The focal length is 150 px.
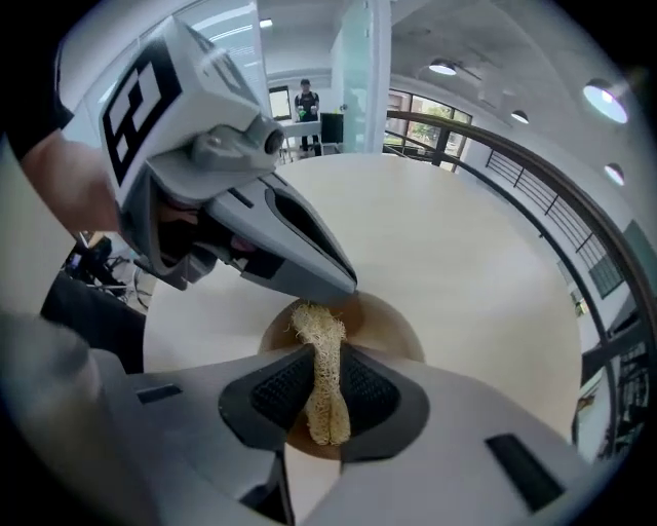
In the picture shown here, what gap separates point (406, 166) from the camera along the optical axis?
0.442 meters

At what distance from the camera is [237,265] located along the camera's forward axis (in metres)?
0.080

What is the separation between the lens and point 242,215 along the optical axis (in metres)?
0.063

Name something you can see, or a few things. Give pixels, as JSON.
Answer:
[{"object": "bowl", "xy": [395, 328]}]

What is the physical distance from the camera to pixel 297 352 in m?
0.093

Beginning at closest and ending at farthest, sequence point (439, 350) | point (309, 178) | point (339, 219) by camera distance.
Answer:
point (439, 350) → point (339, 219) → point (309, 178)

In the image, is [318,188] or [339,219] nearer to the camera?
[339,219]

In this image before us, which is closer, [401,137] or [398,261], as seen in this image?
[398,261]

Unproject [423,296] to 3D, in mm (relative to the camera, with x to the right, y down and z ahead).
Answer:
(122, 38, 180)

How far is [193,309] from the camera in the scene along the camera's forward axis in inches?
7.17

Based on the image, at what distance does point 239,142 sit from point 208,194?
0.130 feet

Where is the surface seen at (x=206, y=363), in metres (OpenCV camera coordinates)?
(-0.148, 0.117, 0.141)

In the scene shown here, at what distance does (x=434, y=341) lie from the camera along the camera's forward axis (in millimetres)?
146

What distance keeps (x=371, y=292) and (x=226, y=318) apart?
0.626ft

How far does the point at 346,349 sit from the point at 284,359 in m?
0.041

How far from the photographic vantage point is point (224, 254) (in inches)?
3.05

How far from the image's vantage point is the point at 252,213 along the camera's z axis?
0.068m

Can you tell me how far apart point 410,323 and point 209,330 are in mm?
251
